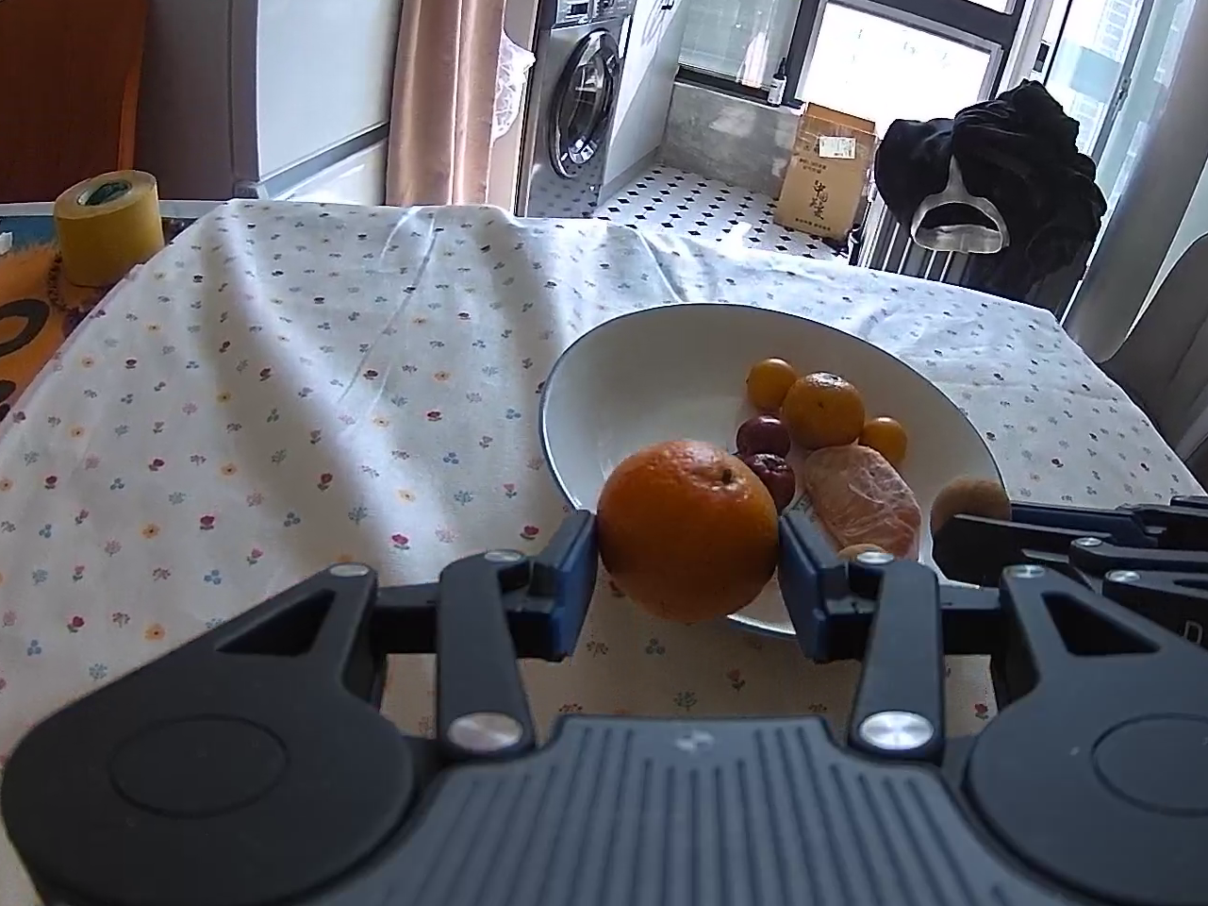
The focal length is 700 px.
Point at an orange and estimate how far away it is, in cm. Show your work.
Position in the image: (686, 524)
Edges: (684, 440), (690, 622)
Size in the image = sqrt((690 - 684)**2 + (622 - 440)**2) = 182 px
Actual size ~ 3.8 cm
Distance from the camera = focal length * actual size / size in the image = 700 * 3.8 / 182 = 14.6 cm
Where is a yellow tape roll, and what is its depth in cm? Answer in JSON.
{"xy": [109, 230], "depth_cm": 31.9}
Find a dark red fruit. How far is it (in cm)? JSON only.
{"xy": [764, 435], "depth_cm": 31.3}
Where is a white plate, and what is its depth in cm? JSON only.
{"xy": [653, 375], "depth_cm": 34.0}
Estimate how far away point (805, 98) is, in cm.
273.7
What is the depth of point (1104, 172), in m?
1.38
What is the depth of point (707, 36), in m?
2.70
